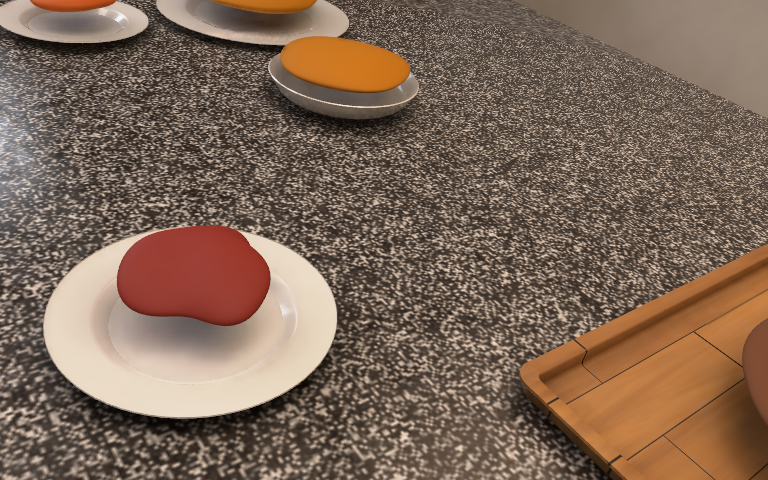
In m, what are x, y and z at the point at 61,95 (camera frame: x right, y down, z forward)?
(-0.534, -0.239, 1.109)

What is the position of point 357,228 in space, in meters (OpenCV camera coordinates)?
(-0.037, -0.016, 0.929)

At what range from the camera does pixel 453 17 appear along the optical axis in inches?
72.16

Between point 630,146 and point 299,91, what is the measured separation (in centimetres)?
64.7

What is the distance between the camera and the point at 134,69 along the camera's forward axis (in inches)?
48.69

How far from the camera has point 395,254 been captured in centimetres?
89.3

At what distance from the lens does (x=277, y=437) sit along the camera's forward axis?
0.63m

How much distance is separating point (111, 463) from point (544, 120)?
1.04 meters

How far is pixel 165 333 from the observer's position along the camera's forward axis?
70.5 cm

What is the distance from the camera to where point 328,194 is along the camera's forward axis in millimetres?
989

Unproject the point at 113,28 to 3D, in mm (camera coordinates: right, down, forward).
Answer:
(-552, -432, 1370)

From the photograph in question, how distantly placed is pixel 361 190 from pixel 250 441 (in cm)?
48.1

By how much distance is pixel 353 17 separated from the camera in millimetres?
1694

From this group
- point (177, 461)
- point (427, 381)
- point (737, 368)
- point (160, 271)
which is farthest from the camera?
point (737, 368)

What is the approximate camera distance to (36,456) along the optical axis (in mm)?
572

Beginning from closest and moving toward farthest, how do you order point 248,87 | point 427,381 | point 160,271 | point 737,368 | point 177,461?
point 177,461, point 160,271, point 427,381, point 737,368, point 248,87

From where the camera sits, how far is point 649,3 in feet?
8.27

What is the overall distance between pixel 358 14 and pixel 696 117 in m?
0.85

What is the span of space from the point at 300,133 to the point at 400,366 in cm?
54.0

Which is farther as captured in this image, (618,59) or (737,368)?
(618,59)

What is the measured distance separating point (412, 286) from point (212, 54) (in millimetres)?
770

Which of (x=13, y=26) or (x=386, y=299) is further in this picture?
(x=13, y=26)

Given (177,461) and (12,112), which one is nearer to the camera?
(177,461)
